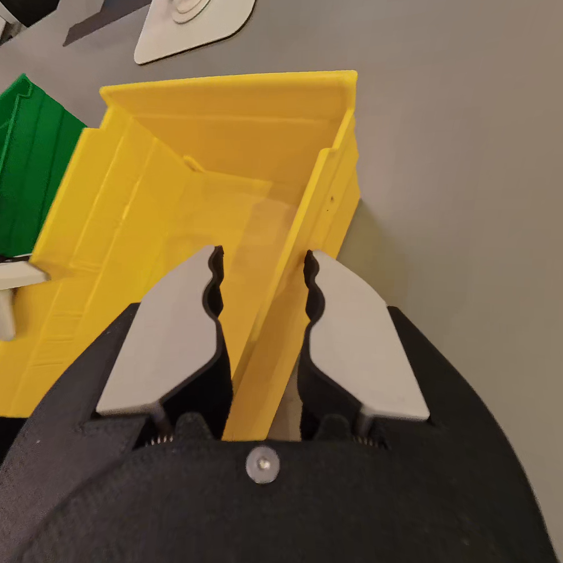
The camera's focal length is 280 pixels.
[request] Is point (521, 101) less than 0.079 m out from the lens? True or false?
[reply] False
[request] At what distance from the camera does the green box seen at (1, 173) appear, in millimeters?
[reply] 300 mm
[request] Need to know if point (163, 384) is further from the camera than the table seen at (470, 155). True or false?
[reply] False
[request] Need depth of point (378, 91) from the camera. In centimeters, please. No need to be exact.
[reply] 22 cm
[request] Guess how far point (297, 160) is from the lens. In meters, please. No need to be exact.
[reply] 0.19 m
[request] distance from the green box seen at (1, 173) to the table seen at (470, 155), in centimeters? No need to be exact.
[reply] 47 cm
